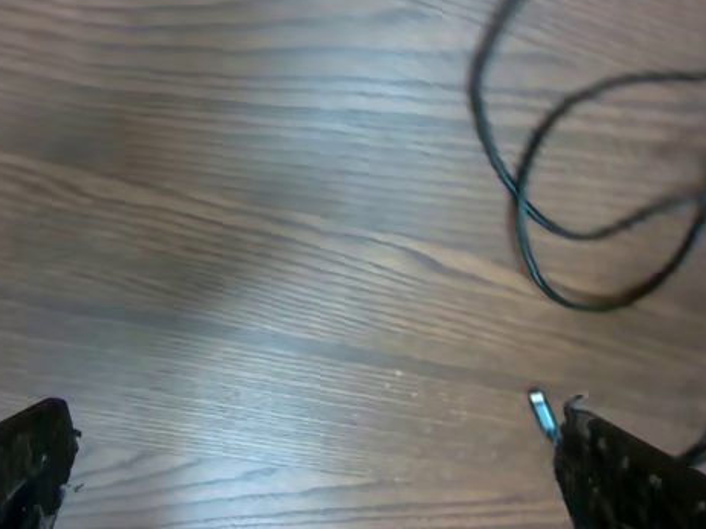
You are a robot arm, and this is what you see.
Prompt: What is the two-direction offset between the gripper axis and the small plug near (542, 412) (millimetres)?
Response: Right: 150 mm and down: 171 mm.

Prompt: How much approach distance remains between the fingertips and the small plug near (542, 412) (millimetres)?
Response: Approx. 183 mm.

